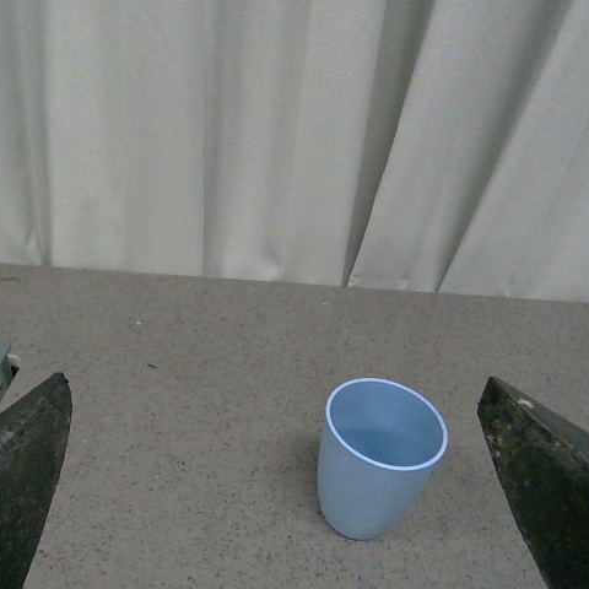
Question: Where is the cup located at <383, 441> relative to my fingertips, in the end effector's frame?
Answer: right: 0.111 m; down: 0.209 m; forward: 0.192 m

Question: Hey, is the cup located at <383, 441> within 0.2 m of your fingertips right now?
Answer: no

